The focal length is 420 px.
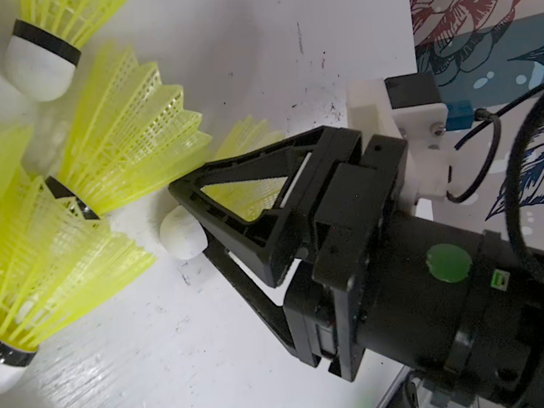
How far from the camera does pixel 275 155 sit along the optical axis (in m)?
0.190

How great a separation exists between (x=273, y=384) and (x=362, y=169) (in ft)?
0.621

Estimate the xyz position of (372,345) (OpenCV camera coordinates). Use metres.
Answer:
(0.037, 0.051, 0.162)

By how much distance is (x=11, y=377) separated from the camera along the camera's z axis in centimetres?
14.0

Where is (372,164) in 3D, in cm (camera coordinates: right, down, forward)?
(3.8, -1.4, 16.8)

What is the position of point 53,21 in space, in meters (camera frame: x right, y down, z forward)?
(-0.085, -0.066, 0.155)

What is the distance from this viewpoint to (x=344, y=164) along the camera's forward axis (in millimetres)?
166

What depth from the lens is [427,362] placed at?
153 mm

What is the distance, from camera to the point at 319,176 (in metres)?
0.167

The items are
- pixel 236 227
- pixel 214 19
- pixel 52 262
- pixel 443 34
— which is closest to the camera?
pixel 52 262

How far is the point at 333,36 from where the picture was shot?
0.357 metres

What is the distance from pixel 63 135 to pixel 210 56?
0.345 feet

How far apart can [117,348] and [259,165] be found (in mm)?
110

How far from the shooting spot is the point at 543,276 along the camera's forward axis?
14.9cm

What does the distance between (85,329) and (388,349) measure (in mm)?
134

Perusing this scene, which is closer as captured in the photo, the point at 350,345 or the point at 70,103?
the point at 350,345

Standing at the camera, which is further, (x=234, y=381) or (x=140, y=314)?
(x=234, y=381)

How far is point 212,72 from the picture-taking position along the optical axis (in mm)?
251

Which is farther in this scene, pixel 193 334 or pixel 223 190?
pixel 193 334

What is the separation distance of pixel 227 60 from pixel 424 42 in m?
0.391

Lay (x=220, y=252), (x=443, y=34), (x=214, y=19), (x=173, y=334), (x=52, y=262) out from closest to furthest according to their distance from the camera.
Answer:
1. (x=52, y=262)
2. (x=220, y=252)
3. (x=173, y=334)
4. (x=214, y=19)
5. (x=443, y=34)

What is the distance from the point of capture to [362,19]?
1.291 ft

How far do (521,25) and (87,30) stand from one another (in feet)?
1.638
